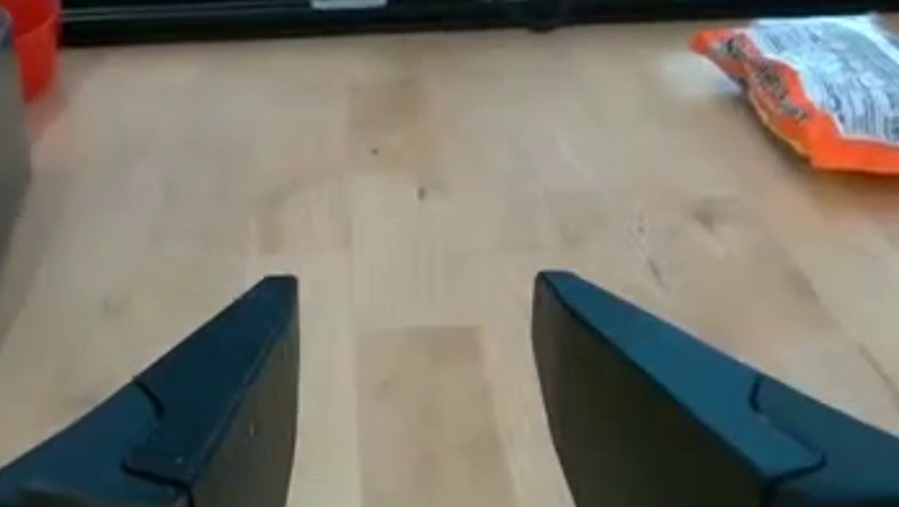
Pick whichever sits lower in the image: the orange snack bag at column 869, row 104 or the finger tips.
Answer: the finger tips
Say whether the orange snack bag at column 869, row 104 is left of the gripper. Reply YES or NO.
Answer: NO
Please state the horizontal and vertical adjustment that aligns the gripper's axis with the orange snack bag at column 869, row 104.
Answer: 25 centimetres right, then 6 centimetres down
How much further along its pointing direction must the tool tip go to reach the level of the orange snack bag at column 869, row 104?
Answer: 29 centimetres
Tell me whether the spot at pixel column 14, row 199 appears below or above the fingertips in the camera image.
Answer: above
